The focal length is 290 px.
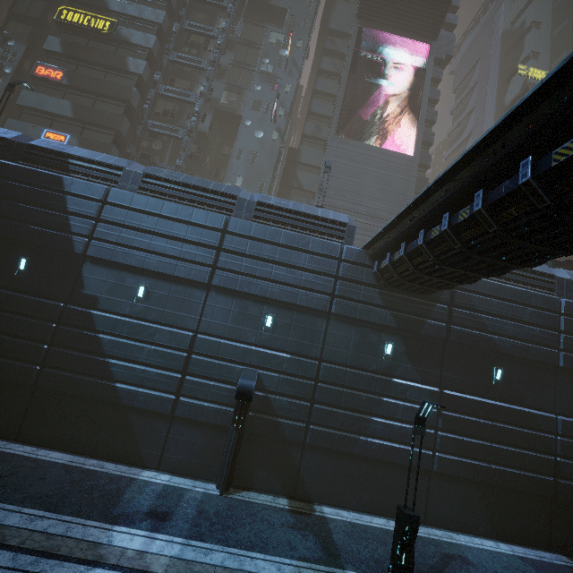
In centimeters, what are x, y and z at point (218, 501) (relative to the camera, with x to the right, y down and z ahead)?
(-261, 831, 1105)

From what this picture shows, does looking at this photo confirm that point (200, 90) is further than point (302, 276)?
Yes

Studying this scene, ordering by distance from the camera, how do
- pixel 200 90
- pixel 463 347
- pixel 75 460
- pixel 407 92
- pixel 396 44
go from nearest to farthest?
pixel 75 460, pixel 463 347, pixel 200 90, pixel 407 92, pixel 396 44

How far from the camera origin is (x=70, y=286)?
13312mm

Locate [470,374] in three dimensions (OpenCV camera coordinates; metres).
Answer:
(9.13, 4.37, 14.21)

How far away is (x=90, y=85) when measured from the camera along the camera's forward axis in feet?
84.0

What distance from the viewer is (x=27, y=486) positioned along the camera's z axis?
373 inches

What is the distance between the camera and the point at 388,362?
13969 mm

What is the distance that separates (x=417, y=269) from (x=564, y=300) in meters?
10.5

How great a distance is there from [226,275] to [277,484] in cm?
966

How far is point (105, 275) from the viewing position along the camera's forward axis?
13547mm

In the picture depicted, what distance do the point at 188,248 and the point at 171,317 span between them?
3392 mm

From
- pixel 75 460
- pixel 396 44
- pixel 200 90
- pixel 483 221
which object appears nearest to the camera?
pixel 483 221

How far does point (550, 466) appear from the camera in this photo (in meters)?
13.5

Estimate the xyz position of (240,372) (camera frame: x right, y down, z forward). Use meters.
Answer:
(-2.10, 3.90, 13.08)

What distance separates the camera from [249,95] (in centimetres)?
3028

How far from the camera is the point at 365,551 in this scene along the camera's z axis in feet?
33.2

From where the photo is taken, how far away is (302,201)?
30219 mm

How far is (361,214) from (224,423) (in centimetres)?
2186

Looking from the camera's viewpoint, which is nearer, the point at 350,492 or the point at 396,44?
the point at 350,492

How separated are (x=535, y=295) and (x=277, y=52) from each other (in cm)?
3405

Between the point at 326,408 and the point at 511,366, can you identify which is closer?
the point at 326,408

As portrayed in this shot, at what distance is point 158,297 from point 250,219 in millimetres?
5951
